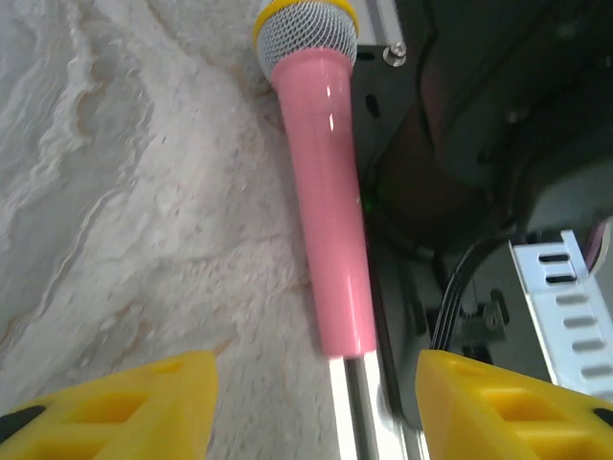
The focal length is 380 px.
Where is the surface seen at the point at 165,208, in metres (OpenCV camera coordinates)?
(-0.067, -0.010, 0.171)

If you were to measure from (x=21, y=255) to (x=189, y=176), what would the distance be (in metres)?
0.08

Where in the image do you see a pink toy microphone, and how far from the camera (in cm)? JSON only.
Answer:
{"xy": [330, 192], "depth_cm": 15.7}

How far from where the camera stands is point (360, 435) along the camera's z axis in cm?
14.9

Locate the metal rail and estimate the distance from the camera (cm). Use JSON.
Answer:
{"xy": [350, 403], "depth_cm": 15.3}

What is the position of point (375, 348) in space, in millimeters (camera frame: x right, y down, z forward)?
(26, 47, 151)

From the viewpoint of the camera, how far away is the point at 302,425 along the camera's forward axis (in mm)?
147

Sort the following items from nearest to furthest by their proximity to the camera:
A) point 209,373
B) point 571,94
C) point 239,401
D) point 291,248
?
1. point 571,94
2. point 209,373
3. point 239,401
4. point 291,248

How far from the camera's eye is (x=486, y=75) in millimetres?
62

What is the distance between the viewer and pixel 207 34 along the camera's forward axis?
0.21m

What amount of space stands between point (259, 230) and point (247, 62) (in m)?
0.10

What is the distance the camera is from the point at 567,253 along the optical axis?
0.20 m

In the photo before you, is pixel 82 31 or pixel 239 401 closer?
pixel 239 401

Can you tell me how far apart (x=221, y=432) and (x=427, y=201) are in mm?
116

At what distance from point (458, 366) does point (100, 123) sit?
0.617 feet

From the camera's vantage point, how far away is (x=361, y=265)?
156 mm

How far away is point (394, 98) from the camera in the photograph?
0.21 meters

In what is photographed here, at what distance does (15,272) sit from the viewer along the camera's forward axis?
0.498 feet

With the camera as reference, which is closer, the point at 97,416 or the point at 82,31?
the point at 97,416
